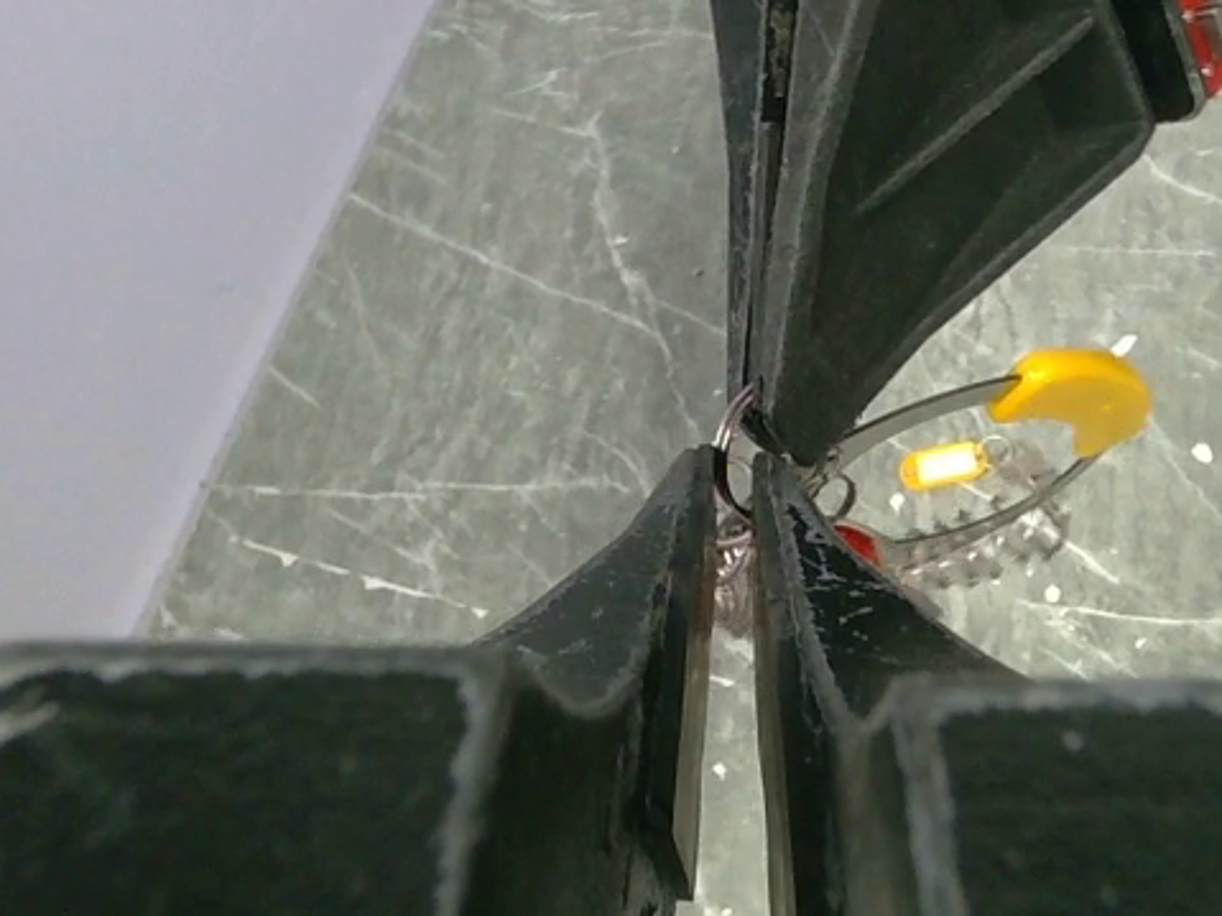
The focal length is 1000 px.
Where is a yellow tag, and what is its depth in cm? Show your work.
Pixel: (957, 463)
Endpoints: (900, 474), (988, 457)
Size in the image = √((988 − 900)² + (474 − 457)²) = 90 px
Real size ≈ 4.8 cm
Depth = focal length × real size / size in the image = 1000 × 4.8 / 90 = 53.3 cm
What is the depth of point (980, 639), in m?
0.509
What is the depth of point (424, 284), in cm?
72.5
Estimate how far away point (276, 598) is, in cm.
65.2
